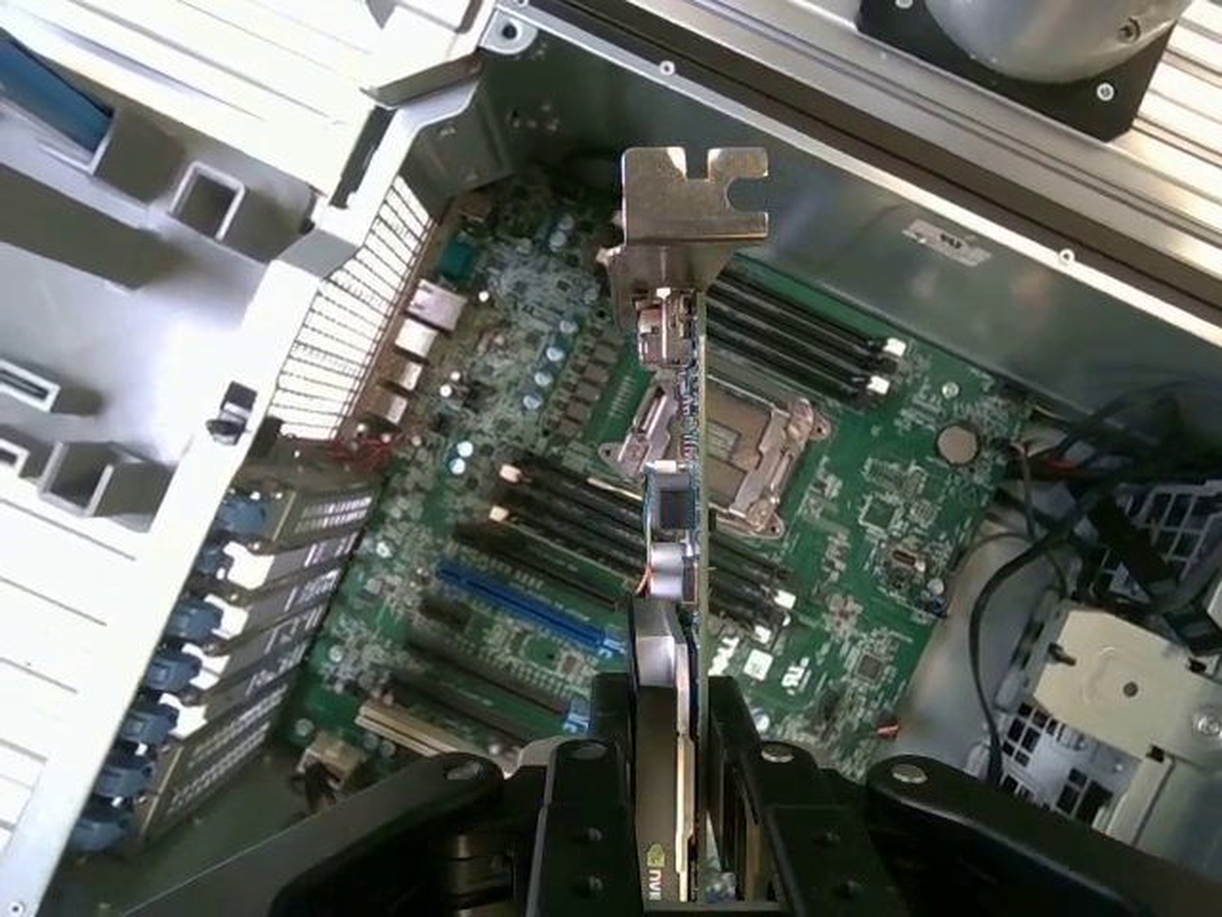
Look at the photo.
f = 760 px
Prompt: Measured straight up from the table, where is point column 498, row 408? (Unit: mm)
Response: Relative to the table, the height of point column 498, row 408 is 17 millimetres.

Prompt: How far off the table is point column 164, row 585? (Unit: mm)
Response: Measured up from the table, point column 164, row 585 is at 164 millimetres.

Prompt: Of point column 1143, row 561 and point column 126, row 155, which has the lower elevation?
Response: Of point column 1143, row 561 and point column 126, row 155, point column 126, row 155 is lower.

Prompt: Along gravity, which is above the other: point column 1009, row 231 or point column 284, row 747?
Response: Of point column 1009, row 231 and point column 284, row 747, point column 1009, row 231 is higher.

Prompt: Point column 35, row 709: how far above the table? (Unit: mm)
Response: Point column 35, row 709 is 0 millimetres above the table.

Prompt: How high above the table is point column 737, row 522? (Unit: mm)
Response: Point column 737, row 522 is 18 millimetres above the table.

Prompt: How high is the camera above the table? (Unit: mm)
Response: The camera is 396 millimetres above the table.

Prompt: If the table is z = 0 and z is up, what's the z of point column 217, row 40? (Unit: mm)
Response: Relative to the table, the height of point column 217, row 40 is 0 millimetres.

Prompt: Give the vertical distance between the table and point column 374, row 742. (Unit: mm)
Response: Point column 374, row 742 is 21 millimetres above the table.

